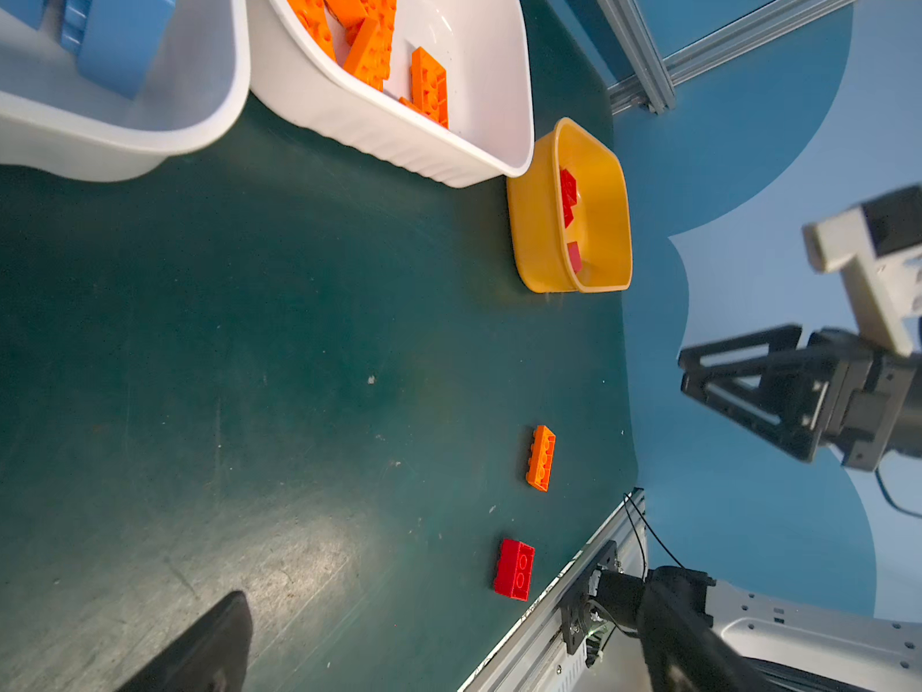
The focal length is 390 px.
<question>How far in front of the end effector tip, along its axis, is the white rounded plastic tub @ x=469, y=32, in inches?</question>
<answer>approximately 14.3 inches</answer>
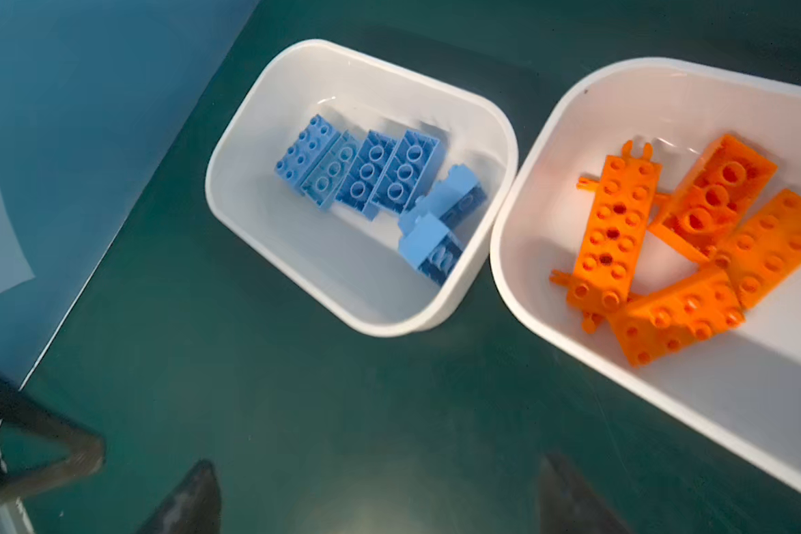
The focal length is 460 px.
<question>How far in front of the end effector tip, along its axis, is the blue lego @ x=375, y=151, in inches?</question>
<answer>approximately 12.0 inches</answer>
